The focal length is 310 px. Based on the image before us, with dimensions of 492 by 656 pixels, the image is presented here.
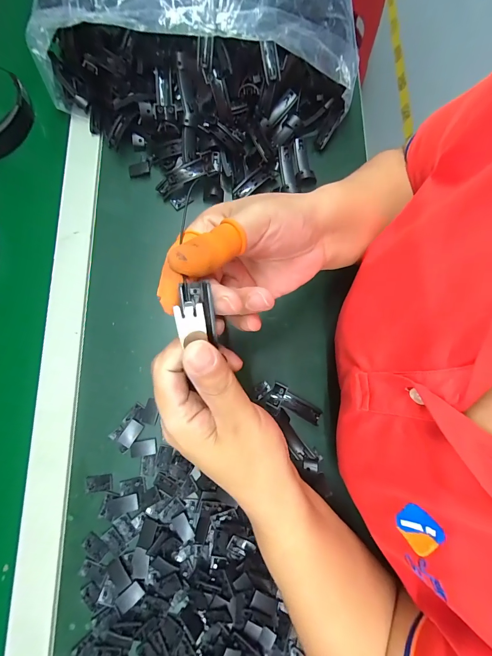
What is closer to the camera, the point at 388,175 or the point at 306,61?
the point at 388,175

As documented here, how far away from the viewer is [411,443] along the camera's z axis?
0.649ft

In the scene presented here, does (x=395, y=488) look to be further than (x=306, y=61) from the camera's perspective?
No

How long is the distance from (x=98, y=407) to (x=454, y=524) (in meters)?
0.316

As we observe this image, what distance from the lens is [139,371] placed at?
343 mm

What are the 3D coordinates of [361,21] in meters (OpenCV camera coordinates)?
(0.427, -1.129, 1.128)

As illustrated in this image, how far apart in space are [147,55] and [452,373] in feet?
1.436

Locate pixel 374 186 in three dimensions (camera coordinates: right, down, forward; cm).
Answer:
(11.4, -12.6, 27.2)

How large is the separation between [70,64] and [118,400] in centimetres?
40.4

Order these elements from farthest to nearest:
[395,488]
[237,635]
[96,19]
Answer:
[96,19] > [237,635] > [395,488]

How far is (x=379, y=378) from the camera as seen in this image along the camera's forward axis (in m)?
0.225

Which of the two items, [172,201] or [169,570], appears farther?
[172,201]

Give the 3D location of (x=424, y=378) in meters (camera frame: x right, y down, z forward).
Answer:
(0.117, 0.033, 0.201)

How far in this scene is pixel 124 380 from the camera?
338mm

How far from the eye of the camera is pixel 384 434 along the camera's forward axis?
0.214 m

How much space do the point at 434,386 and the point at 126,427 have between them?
0.940 feet

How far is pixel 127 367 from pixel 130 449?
3.42 inches

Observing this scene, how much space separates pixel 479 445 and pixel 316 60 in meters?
0.418

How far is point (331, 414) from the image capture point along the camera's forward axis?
13.36 inches

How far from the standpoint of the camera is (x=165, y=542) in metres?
0.299

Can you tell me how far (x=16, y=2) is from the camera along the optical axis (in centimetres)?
45.2

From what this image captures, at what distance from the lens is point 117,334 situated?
34.7 centimetres

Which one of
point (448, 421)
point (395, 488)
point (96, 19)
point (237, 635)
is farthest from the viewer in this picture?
point (96, 19)
